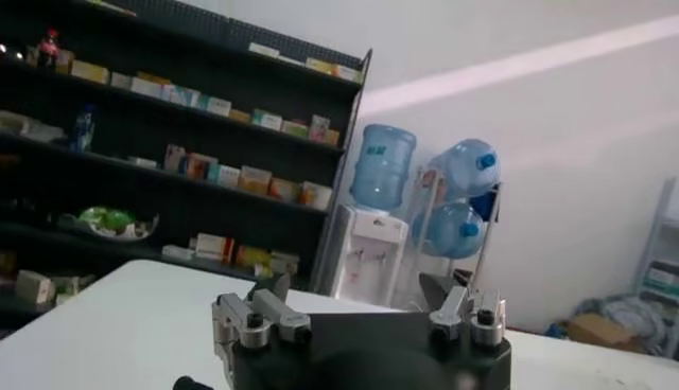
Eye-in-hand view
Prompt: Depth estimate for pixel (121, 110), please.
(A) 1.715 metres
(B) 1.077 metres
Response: (A) 1.715 metres

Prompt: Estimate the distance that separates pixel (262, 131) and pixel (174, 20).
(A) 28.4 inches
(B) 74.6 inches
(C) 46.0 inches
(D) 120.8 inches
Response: (A) 28.4 inches

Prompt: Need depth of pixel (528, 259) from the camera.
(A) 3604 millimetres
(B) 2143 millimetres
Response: (B) 2143 millimetres

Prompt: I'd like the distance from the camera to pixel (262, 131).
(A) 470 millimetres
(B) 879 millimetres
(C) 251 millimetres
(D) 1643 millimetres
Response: (D) 1643 millimetres

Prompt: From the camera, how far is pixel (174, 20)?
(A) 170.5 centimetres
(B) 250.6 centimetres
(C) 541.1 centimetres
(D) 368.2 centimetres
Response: (A) 170.5 centimetres

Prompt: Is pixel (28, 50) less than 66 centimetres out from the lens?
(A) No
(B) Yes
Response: (A) No

